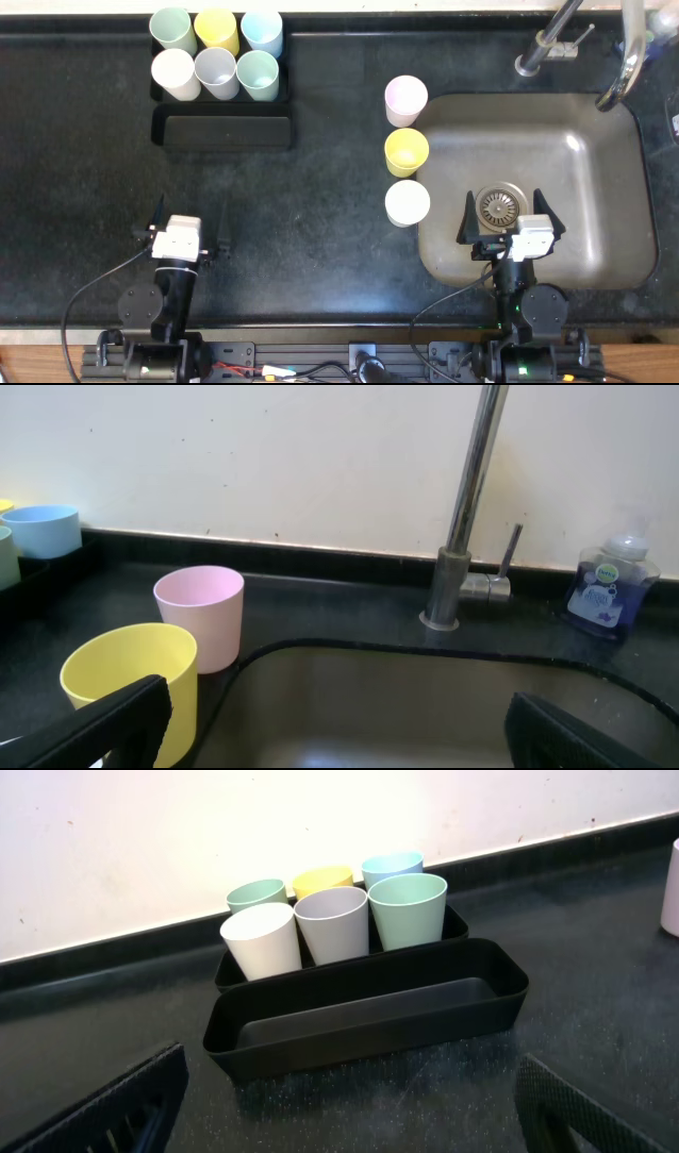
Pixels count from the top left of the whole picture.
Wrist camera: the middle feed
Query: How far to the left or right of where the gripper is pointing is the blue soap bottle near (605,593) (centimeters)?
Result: right by 28 centimeters
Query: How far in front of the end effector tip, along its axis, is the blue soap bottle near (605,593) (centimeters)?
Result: around 27 centimeters
